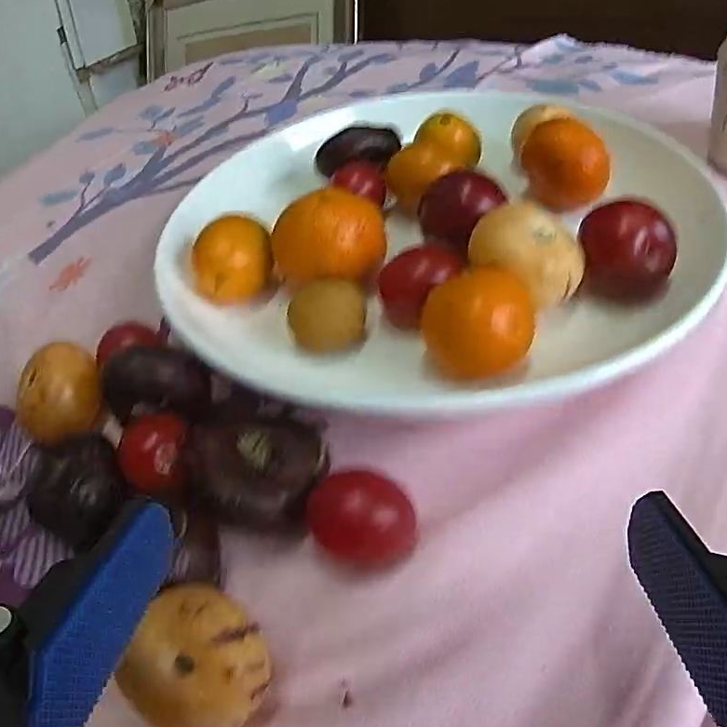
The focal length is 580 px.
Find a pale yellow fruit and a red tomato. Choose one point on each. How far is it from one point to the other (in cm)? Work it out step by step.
Pale yellow fruit: pixel (524, 250), depth ≈ 19.8 cm
Red tomato: pixel (362, 515), depth ≈ 14.8 cm
Gap in the image plane ≈ 9.5 cm
Depth gap = 19.8 − 14.8 = 5.0 cm
Distance = √(gap in the image plane² + depth gap²) = √(9.5² + 5.0²) = 10.7 cm
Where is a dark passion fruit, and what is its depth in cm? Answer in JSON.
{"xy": [358, 148], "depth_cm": 27.7}
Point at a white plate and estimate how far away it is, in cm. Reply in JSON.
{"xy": [695, 280], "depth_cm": 19.3}
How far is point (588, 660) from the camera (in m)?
0.127
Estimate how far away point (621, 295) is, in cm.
21.1
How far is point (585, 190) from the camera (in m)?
0.253
